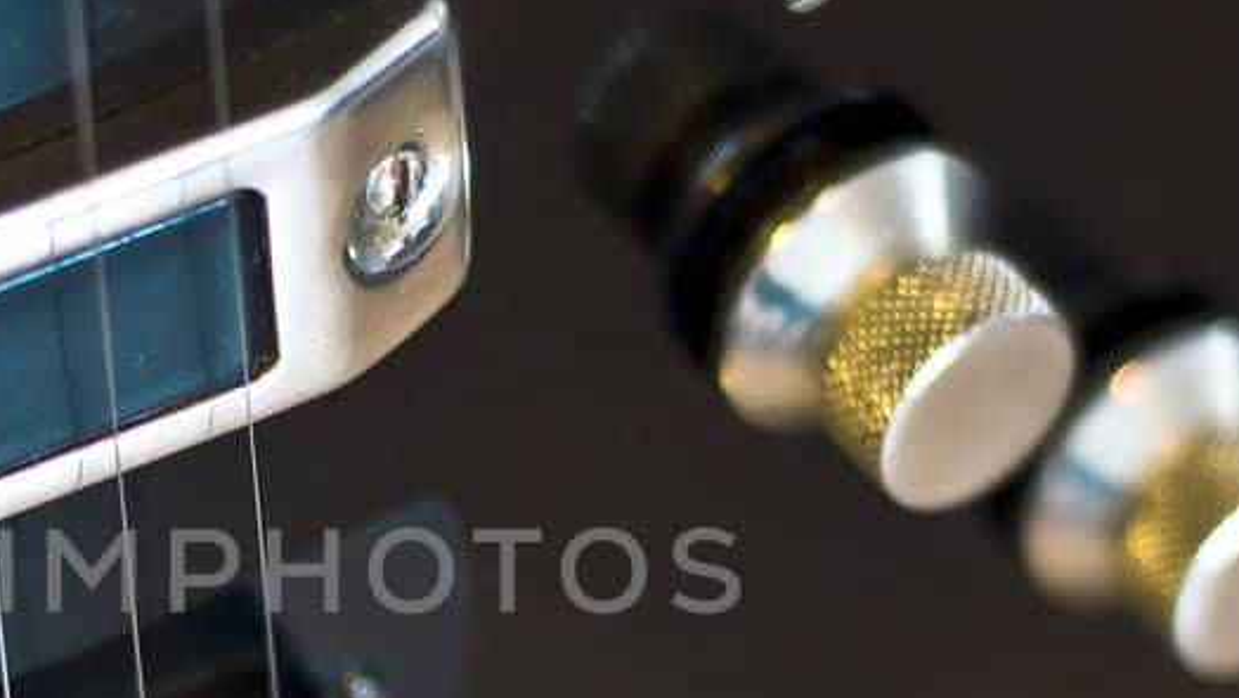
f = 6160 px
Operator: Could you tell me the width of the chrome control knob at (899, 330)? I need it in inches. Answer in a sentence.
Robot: The chrome control knob at (899, 330) measures 0.8 inches across.
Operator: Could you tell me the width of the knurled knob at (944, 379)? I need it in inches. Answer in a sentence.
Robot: The knurled knob at (944, 379) measures 0.6 inches across.
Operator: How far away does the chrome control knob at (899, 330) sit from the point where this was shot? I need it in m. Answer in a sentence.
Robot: Along the camera's viewing axis, the chrome control knob at (899, 330) is 0.410 meters out.
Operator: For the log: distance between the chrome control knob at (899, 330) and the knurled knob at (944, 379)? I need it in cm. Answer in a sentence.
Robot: The actual distance between the chrome control knob at (899, 330) and the knurled knob at (944, 379) is close to 0.5 centimeters.
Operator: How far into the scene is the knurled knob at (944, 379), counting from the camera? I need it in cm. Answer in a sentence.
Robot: The knurled knob at (944, 379) lies at roughly 41.1 centimeters from the camera.
